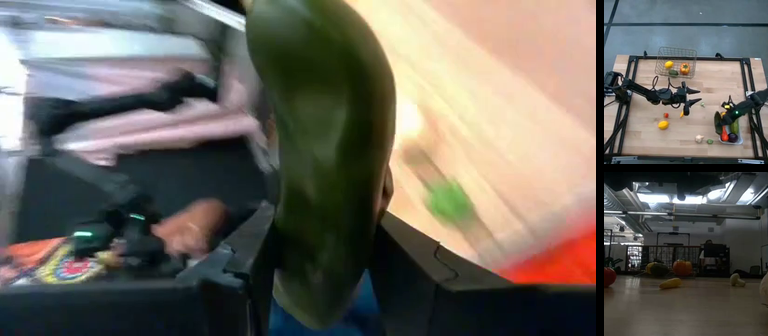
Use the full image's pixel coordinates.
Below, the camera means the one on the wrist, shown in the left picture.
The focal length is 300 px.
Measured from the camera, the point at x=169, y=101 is 78.2 centimetres away.
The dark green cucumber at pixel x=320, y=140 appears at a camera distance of 7.6 centimetres.
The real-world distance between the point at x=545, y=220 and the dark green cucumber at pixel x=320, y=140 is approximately 21.0 centimetres.
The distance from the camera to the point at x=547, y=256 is 20.4 centimetres.
